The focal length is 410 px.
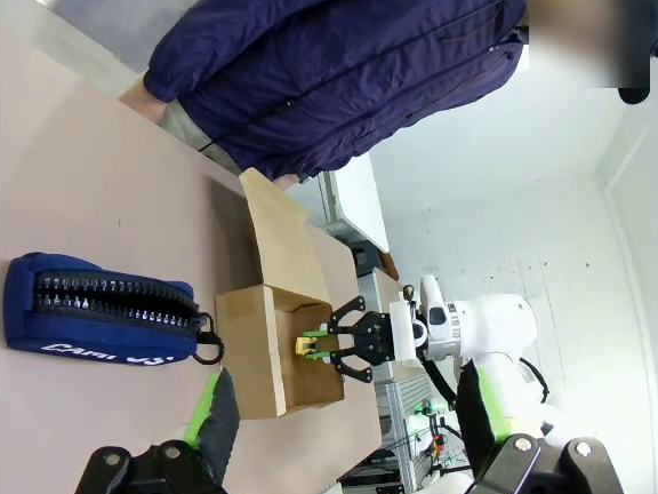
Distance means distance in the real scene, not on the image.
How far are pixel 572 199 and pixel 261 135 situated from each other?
3.261 meters

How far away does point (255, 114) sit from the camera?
27.10 inches

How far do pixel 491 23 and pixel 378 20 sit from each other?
0.641ft

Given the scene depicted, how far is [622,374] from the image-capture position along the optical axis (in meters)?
2.746

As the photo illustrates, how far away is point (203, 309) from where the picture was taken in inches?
22.11

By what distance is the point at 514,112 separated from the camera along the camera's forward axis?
2198 mm

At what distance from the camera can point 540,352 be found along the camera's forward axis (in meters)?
3.056

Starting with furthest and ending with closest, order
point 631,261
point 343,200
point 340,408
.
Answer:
point 631,261 → point 343,200 → point 340,408

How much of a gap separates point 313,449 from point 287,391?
0.143 meters

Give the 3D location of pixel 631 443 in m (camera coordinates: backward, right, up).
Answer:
(-2.587, 2.614, -1.670)

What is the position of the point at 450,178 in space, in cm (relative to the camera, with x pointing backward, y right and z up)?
(-296.6, 90.6, 50.6)

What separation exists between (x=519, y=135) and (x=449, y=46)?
2.183 meters

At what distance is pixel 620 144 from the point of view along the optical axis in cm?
249.0

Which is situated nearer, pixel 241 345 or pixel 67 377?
pixel 67 377

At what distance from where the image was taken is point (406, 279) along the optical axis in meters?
3.547

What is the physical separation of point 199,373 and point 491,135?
7.961ft

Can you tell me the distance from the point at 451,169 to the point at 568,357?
6.032ft

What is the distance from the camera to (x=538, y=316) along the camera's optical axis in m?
3.110

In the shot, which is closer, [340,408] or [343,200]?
[340,408]

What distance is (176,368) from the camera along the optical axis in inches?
18.89

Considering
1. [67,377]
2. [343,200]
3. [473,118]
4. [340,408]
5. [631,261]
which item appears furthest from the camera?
[631,261]

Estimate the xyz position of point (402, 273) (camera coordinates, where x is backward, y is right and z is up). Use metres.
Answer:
(-3.567, 0.643, -0.233)
